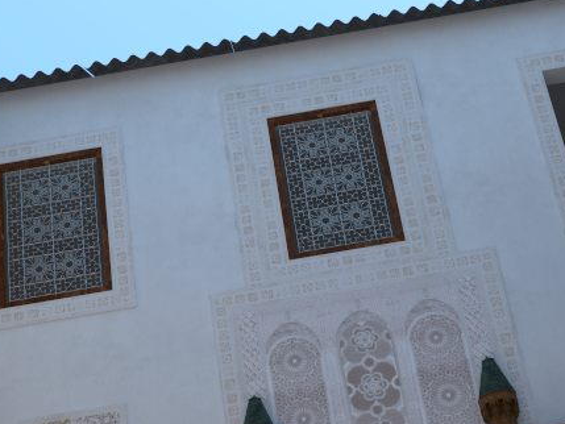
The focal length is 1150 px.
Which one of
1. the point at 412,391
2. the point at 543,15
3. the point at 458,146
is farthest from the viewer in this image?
the point at 543,15

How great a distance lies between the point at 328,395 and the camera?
19.3 feet

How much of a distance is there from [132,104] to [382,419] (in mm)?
2524

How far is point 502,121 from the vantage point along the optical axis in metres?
6.69

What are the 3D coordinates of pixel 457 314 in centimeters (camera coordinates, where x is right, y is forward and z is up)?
(93, 606, -54)

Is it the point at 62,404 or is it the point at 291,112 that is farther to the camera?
the point at 291,112

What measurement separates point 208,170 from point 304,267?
87 centimetres

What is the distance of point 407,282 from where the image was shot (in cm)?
619

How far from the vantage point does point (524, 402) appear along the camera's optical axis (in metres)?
5.76

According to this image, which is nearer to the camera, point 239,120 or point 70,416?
point 70,416

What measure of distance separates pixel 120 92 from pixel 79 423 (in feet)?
7.02

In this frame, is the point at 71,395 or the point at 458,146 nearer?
the point at 71,395

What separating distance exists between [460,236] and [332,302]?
2.62 ft

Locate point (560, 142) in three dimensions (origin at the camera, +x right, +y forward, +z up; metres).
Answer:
(1.57, 6.56, 0.39)

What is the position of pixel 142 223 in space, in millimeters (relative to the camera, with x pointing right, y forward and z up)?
(-790, 6573, -67)

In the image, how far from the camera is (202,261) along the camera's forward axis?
6.40 m

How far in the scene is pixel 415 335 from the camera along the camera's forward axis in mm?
6023

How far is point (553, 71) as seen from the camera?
6868 millimetres

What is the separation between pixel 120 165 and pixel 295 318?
1464 mm

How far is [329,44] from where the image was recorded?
712 centimetres

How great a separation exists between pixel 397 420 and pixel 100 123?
8.50 feet

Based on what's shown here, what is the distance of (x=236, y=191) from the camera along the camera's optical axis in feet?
21.7

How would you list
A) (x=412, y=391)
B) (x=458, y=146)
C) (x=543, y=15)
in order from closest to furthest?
(x=412, y=391) < (x=458, y=146) < (x=543, y=15)
